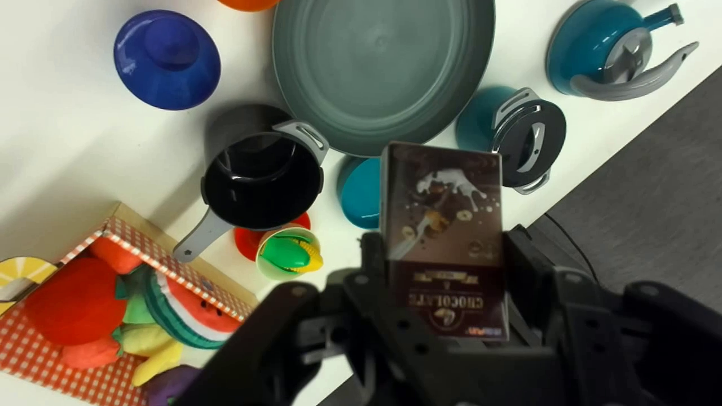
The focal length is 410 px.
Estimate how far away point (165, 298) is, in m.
0.43
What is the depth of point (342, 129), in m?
0.49
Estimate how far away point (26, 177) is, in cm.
40.3
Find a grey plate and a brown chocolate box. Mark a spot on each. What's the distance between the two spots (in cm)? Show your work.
Grey plate: pixel (379, 60), depth ≈ 47.4 cm
Brown chocolate box: pixel (442, 185), depth ≈ 15.5 cm
Gap in the image plane ≈ 15.8 cm
Depth gap = 47.4 - 15.5 = 31.9 cm
Distance = √(gap in the image plane² + depth gap²) = √(15.8² + 31.9²) = 35.6 cm
